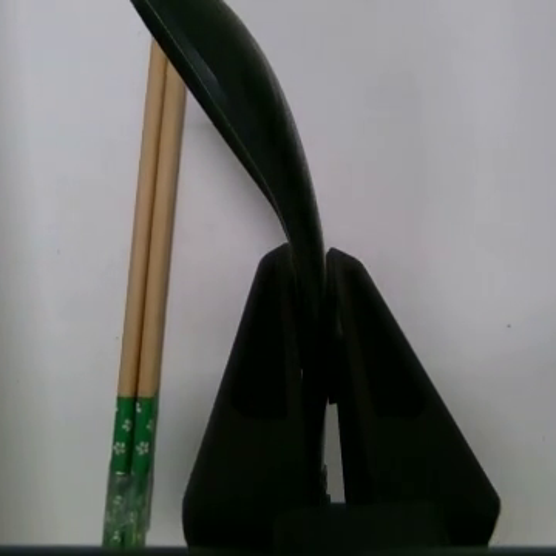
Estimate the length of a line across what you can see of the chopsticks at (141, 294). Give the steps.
Actual size ≈ 1.4 cm
Edge pixels: (127, 293), (166, 297)
Size in the image = √((166 - 127)² + (297 - 293)²) = 39 px
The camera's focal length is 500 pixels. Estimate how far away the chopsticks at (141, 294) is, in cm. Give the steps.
Depth = focal length × actual size / size in the image = 500 × 1.4 / 39 = 17.9 cm
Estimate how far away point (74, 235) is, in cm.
18.2
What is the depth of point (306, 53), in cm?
18.4
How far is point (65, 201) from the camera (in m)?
0.181
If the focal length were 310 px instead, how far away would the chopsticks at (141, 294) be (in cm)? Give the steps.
Depth = focal length × actual size / size in the image = 310 × 1.4 / 39 = 11.1 cm
